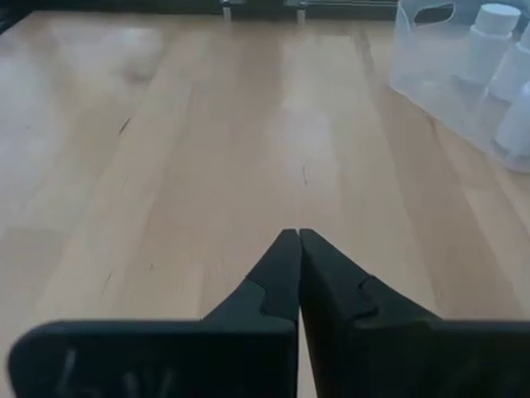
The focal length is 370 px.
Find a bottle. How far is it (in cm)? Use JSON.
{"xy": [495, 20], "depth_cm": 35.3}
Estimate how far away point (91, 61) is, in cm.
43.4
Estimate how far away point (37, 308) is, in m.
0.212
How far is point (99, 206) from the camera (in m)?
0.269
